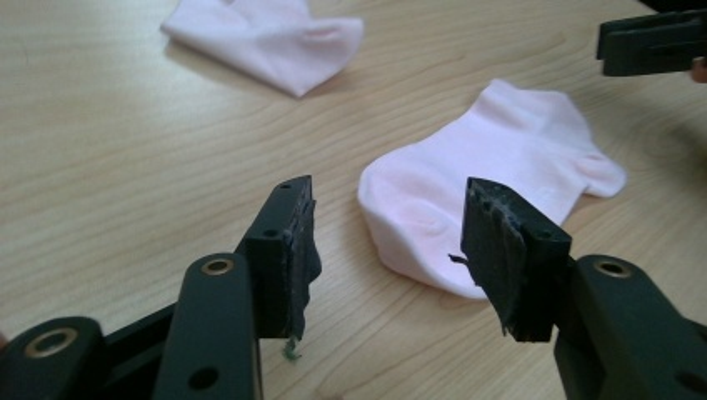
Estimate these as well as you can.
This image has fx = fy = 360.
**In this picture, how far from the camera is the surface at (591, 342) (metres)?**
0.061 meters

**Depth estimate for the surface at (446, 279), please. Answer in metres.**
0.140 meters

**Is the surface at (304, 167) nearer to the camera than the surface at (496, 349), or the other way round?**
The surface at (496, 349)

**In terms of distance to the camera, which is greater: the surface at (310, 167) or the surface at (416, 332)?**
The surface at (310, 167)

